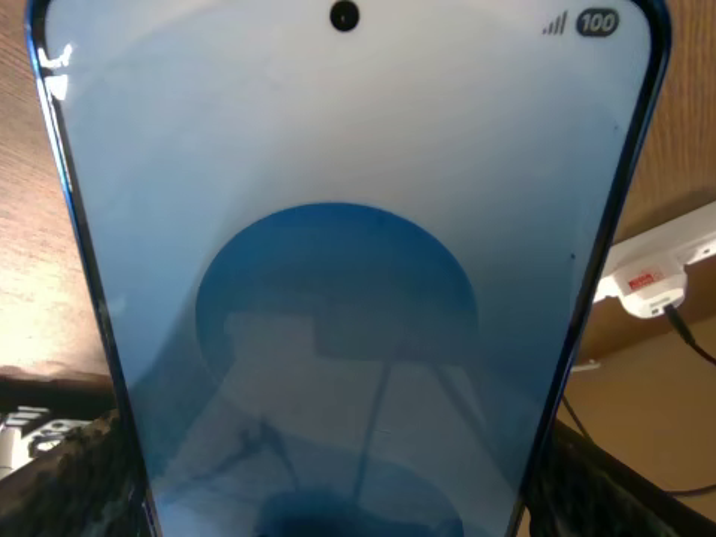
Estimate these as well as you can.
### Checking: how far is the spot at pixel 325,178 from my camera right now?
63 mm

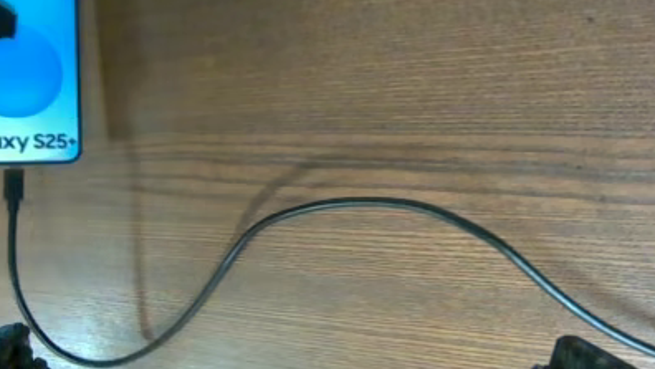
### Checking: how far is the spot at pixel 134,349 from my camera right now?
345 mm

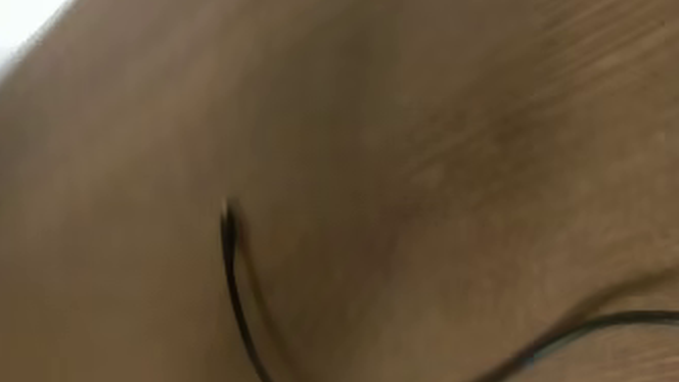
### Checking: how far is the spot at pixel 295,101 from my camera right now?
354 mm

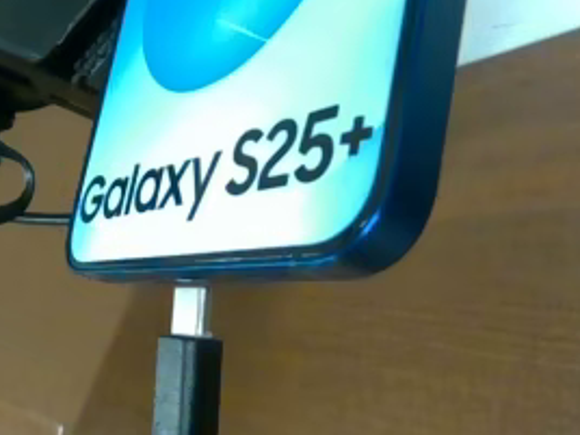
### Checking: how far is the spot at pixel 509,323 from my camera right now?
449 mm

